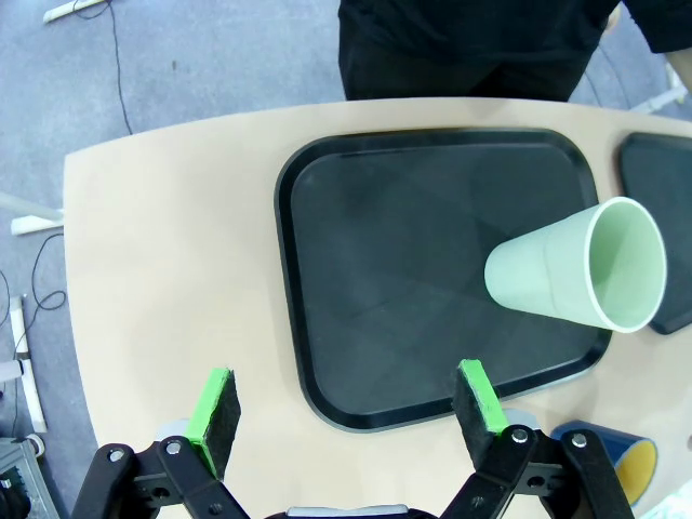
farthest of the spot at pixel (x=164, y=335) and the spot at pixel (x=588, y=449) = spot at pixel (x=164, y=335)
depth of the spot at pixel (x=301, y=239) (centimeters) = 34.1
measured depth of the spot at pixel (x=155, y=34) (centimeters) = 118.9
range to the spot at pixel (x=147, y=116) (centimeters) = 117.0
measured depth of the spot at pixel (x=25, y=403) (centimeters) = 106.8
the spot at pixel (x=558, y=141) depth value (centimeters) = 37.5
